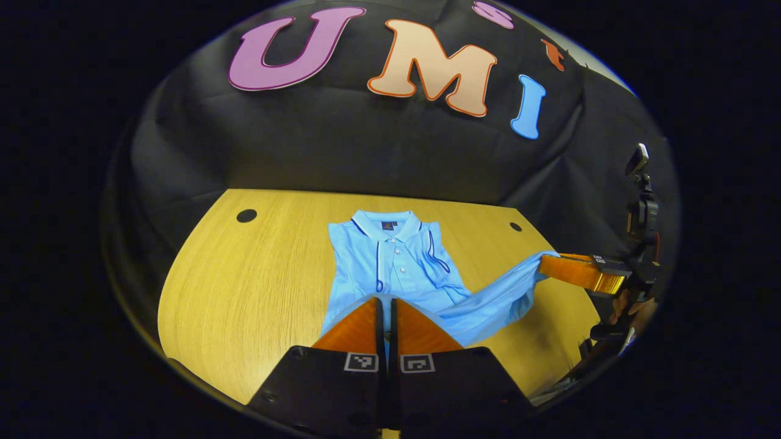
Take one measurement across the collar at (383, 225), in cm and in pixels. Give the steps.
True size ≈ 15.1 cm
Edges: (356, 225), (421, 226)
Size in pixels = √((421 − 356)² + (226 − 225)²) = 65 px
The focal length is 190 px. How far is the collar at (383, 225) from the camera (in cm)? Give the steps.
Distance from the camera = focal length × true size / size in pixels = 190 × 15.1 / 65 = 44.1 cm
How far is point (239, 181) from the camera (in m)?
0.425
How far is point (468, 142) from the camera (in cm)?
46.4
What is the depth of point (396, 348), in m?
0.076
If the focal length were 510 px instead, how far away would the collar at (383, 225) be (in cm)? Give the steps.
Distance from the camera = focal length × true size / size in pixels = 510 × 15.1 / 65 = 118.5 cm
